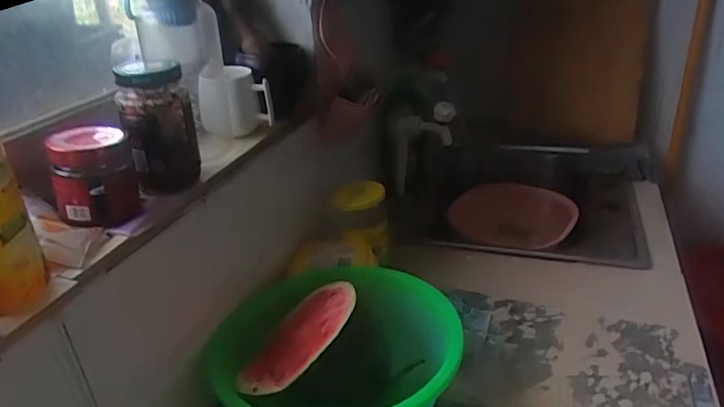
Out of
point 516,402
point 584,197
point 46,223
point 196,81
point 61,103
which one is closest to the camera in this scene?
point 46,223

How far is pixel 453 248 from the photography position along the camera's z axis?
3.165ft

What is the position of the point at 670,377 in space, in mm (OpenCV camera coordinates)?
(385, 216, 672)

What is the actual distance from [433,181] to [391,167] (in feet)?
0.476

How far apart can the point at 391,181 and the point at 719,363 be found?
2.638 ft

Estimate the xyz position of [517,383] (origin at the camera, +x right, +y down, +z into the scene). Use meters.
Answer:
(0.196, 0.227, 0.679)

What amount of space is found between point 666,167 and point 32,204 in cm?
133.5

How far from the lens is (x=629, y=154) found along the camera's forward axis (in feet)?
4.165

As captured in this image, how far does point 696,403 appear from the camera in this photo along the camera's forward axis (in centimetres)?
63.6

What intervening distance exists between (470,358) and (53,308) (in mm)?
504

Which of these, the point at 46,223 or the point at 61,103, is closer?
the point at 46,223

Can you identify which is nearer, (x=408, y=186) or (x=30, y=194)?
(x=30, y=194)

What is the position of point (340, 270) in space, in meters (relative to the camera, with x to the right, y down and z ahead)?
(-0.030, 0.092, 0.736)

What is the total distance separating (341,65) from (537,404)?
57.8cm

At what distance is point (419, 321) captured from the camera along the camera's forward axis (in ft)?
2.255

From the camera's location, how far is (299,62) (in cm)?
84.7

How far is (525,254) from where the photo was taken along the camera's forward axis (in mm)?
939

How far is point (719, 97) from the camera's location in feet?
4.098

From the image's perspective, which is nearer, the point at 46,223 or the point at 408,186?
the point at 46,223

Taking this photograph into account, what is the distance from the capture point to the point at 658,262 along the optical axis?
0.870 metres

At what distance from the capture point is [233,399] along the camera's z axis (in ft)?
1.758

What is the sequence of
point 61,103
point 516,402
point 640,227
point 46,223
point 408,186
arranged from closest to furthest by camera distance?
point 46,223 < point 61,103 < point 516,402 < point 640,227 < point 408,186

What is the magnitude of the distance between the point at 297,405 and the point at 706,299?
0.981m
